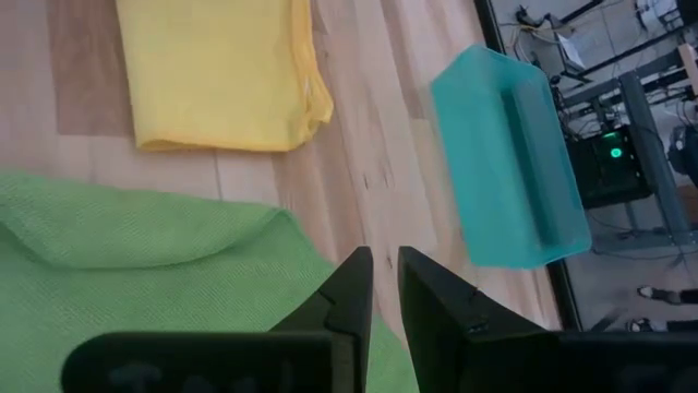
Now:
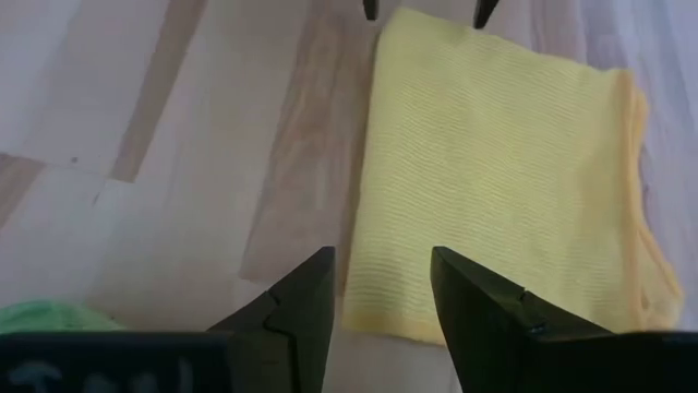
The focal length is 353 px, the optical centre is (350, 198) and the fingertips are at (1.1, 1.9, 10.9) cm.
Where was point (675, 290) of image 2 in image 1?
[328, 99]
